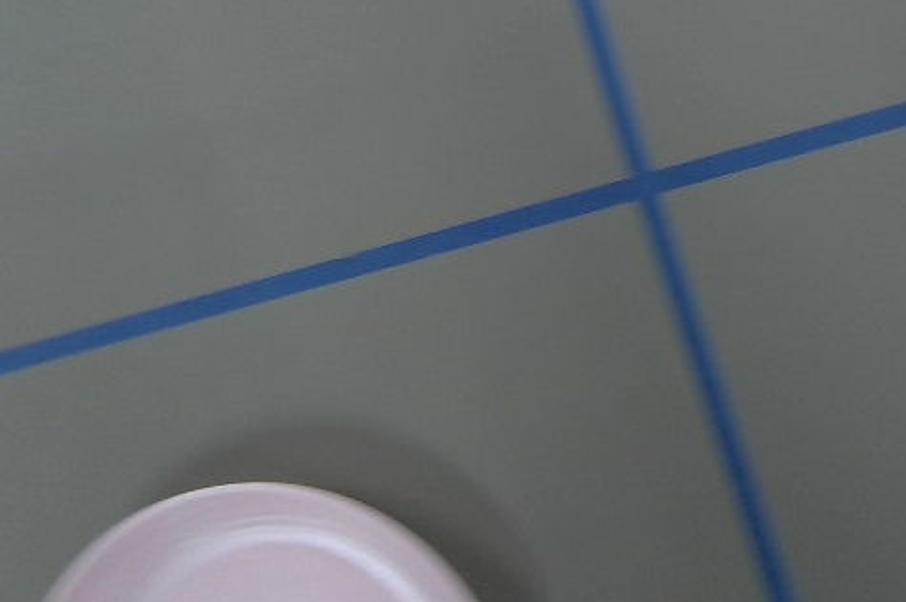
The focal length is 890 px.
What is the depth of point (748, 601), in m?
0.364
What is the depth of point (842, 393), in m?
0.369
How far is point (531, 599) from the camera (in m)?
0.369
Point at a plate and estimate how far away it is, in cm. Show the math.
Location: (256, 576)
Endpoints: (61, 577), (456, 577)
Size in the image = 456 - 61 = 395 px
Actual size ≈ 16.0 cm
Depth = focal length · actual size / size in the image = 890 · 16.0 / 395 = 36.1 cm
